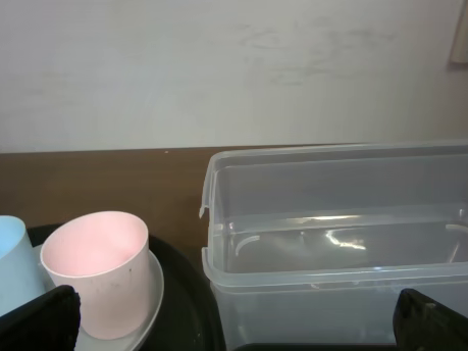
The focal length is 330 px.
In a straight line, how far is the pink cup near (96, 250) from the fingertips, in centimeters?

22.6 centimeters.

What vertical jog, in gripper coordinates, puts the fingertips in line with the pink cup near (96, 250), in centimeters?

Down by 10.0 centimeters.

